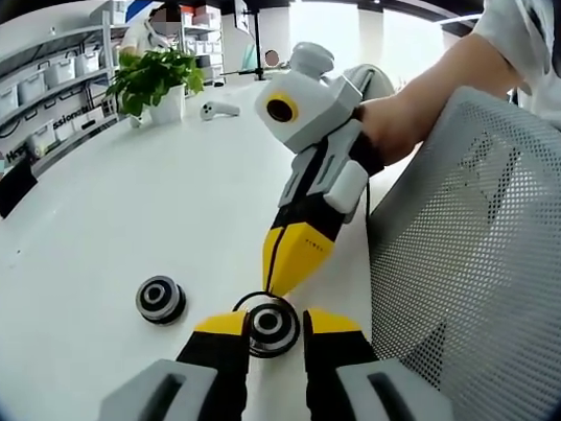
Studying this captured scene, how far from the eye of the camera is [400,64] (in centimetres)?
346.5

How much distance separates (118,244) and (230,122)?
466 millimetres

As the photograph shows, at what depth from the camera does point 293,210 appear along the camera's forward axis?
0.164 m

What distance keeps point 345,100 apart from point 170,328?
226 mm

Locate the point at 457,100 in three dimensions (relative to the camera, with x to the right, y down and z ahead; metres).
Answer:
(0.170, -0.107, 0.143)

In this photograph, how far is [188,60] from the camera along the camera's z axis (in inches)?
22.61

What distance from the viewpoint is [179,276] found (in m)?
0.190

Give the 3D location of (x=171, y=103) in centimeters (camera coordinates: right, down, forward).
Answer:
(-37.8, -36.8, 63.6)

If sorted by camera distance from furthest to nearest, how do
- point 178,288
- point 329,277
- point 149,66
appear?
point 149,66
point 329,277
point 178,288

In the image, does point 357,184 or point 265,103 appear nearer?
point 357,184

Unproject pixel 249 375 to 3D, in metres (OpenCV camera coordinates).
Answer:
(-0.023, 0.114, 0.121)

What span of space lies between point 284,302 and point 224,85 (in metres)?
1.861

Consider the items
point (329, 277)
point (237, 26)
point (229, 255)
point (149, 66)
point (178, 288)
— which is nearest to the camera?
point (178, 288)

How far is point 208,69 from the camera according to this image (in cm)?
329.5

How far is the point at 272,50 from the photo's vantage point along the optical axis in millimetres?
3556

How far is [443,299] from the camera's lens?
4.99 inches

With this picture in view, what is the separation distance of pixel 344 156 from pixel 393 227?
4.90 inches

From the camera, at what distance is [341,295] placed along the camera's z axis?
0.172 meters

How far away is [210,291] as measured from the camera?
0.177m

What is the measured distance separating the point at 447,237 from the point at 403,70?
5.126 metres

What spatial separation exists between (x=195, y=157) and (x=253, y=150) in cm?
11.4

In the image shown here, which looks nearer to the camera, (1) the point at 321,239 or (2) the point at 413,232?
(1) the point at 321,239

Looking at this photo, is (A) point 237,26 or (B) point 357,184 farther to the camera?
(A) point 237,26
